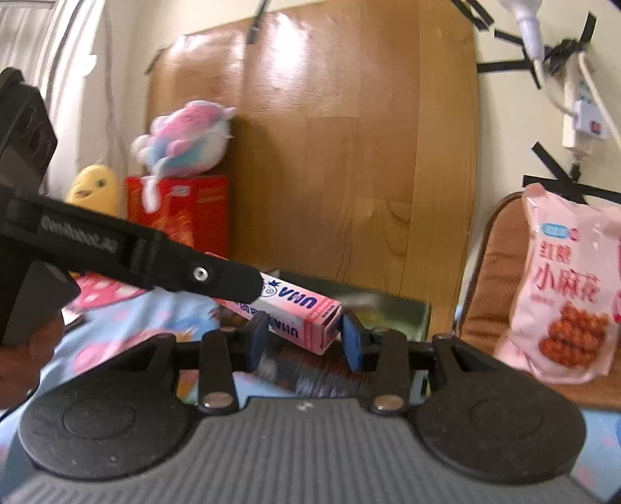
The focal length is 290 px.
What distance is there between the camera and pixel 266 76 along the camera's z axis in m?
0.440

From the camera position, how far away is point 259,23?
0.423 metres

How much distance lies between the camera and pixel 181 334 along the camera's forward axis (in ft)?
1.091

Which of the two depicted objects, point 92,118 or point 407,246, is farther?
point 92,118

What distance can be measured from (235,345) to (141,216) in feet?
1.579

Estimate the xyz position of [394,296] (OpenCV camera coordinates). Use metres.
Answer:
(0.103, 0.053, 0.311)

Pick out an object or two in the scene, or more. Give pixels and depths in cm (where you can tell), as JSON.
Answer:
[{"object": "plush toy", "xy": [186, 139], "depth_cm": 40.1}, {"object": "wooden board", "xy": [330, 155], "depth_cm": 41.9}, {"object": "large pink snack bag", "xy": [570, 287]}, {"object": "yellow plush duck", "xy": [93, 190], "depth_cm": 40.8}, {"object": "brown chair", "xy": [493, 287], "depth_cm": 34.3}, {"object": "red gift box", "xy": [182, 209], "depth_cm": 43.9}]

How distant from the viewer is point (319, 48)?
1.254ft

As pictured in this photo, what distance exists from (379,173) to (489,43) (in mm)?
282

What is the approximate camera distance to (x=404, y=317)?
11.39 inches

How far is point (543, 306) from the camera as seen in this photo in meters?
0.243

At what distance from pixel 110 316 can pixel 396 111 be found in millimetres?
497

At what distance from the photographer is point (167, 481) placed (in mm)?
33

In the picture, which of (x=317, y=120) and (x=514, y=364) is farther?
(x=317, y=120)

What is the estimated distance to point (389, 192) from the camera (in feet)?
1.280

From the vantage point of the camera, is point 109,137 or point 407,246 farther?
point 109,137

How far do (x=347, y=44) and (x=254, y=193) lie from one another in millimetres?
301

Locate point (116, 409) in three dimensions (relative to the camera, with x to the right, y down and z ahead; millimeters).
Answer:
(-38, 33, 44)
